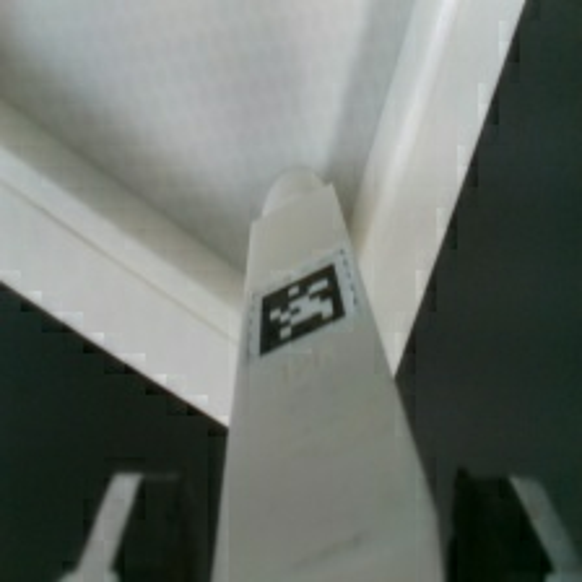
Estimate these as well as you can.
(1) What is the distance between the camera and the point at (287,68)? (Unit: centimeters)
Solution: The point at (287,68) has a depth from the camera of 16.4 cm.
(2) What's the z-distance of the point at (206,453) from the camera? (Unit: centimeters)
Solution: The distance between the lens and the point at (206,453) is 19.8 cm.
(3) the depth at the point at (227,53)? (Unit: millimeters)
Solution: Along the camera's viewing axis, the point at (227,53) is 161 mm out.
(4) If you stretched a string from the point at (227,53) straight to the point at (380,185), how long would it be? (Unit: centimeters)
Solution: The distance of the point at (227,53) from the point at (380,185) is about 6.6 cm.
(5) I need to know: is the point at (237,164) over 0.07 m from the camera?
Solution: Yep
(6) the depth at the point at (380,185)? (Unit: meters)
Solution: The z-distance from the camera to the point at (380,185) is 0.150 m.
